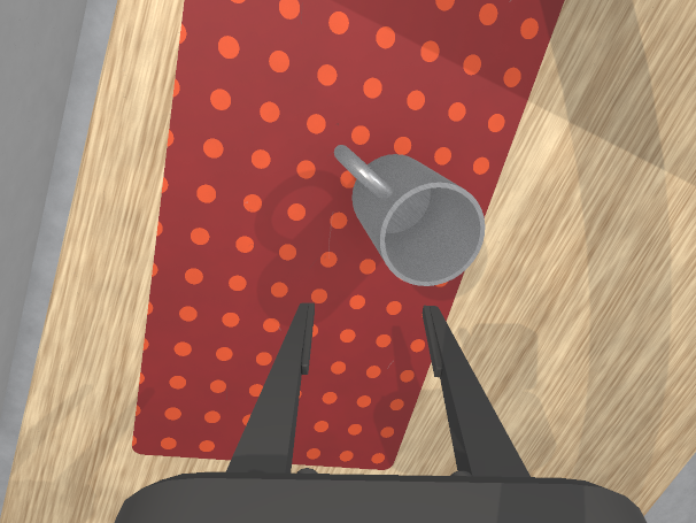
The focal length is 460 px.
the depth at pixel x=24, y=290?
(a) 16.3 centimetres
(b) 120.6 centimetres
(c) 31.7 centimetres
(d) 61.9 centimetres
b
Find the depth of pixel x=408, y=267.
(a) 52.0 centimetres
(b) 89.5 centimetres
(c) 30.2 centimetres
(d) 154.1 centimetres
c
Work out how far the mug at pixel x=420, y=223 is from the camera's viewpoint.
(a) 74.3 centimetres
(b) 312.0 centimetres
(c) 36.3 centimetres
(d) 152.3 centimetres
c
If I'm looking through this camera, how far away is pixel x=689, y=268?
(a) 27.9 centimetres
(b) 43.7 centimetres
b
